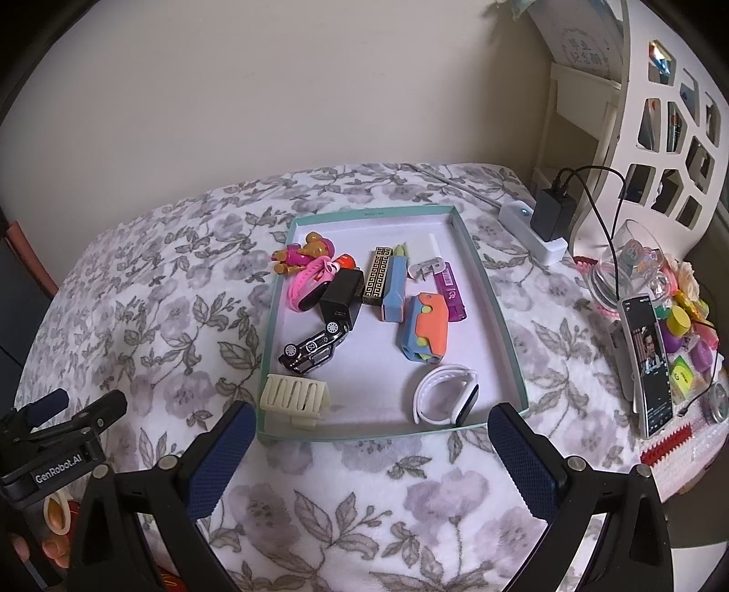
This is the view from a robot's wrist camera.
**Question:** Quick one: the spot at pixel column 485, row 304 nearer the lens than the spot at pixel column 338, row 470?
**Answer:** no

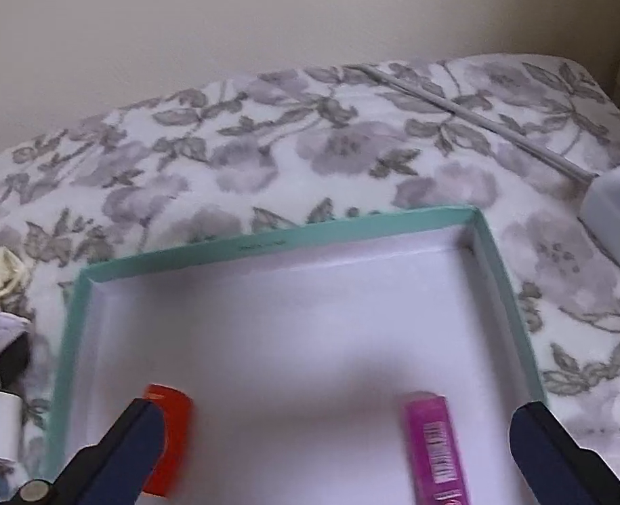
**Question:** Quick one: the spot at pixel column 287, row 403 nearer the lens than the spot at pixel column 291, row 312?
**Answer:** yes

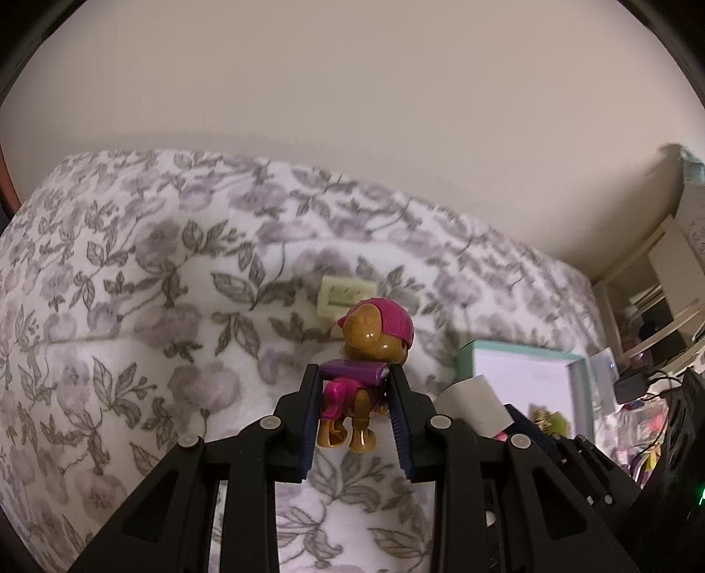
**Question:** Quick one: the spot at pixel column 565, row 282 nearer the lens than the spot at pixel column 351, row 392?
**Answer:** no

